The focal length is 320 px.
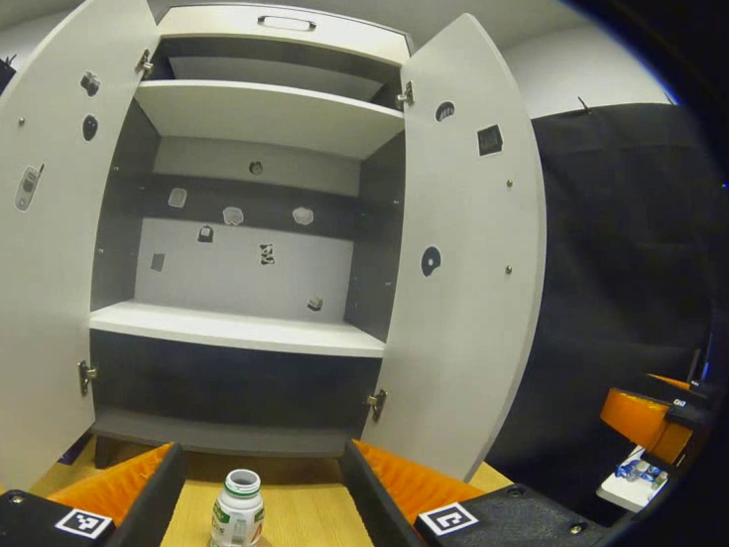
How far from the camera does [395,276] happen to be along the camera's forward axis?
54.4 centimetres

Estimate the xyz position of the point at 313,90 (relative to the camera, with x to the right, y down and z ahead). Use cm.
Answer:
(-8.2, -50.6, 65.4)

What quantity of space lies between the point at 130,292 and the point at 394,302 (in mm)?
526

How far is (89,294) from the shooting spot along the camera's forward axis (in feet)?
0.985

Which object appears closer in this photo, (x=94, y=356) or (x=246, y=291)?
(x=94, y=356)

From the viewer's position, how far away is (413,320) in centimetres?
44.7

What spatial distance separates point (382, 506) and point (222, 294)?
0.645 m

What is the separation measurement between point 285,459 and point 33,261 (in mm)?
573

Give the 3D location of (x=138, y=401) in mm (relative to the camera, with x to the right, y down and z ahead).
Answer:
(-364, 248, 390)

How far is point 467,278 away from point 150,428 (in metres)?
0.498

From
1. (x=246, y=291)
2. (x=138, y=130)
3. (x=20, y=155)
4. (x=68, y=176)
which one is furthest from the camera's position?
(x=246, y=291)

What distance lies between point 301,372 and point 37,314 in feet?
1.781

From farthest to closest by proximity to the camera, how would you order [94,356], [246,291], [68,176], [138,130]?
1. [246,291]
2. [138,130]
3. [94,356]
4. [68,176]

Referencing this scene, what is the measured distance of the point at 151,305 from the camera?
1.649ft

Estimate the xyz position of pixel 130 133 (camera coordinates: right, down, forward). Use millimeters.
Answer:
(-370, -291, 385)

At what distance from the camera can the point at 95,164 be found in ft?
0.890

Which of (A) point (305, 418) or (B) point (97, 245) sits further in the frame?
(A) point (305, 418)

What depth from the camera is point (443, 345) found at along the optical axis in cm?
37.4

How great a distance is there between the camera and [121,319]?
1.133ft

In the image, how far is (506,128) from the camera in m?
0.312

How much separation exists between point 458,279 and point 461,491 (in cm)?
30.9

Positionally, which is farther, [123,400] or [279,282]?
[279,282]

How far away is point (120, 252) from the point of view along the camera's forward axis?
0.437m
